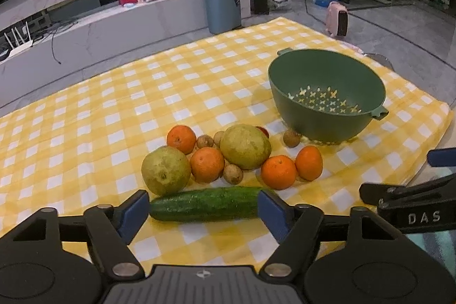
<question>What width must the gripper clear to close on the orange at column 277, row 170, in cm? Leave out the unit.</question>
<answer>4.7</answer>
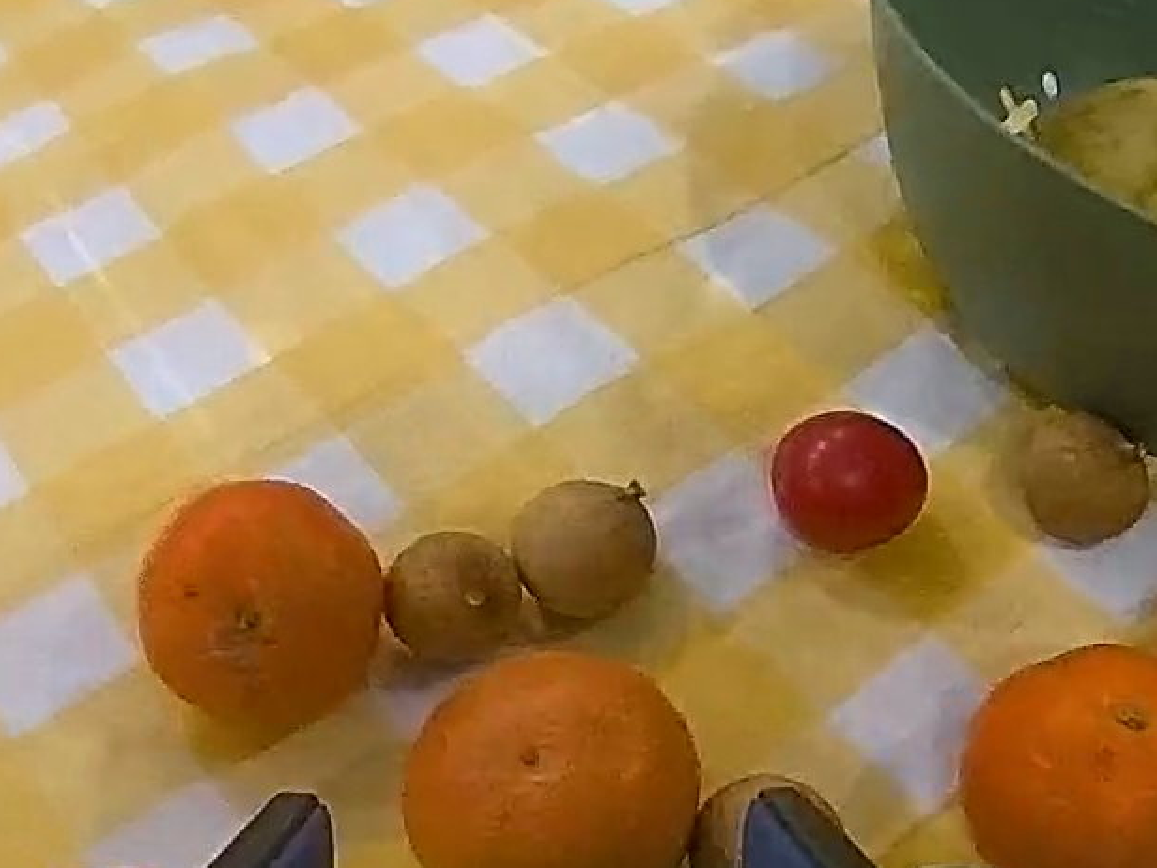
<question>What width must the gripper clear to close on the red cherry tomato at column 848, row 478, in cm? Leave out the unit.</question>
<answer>3.1</answer>
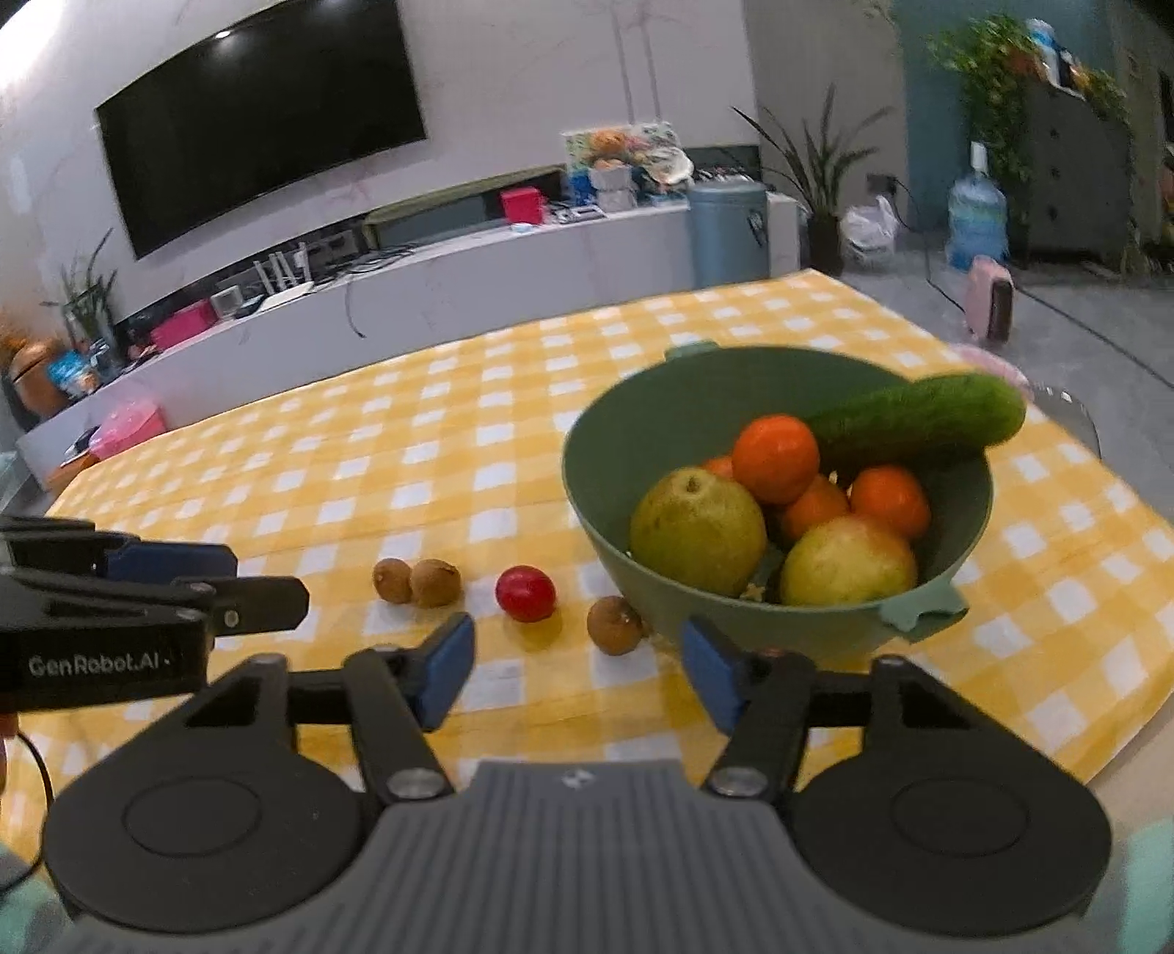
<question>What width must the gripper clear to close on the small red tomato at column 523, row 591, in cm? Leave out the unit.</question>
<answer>3.1</answer>
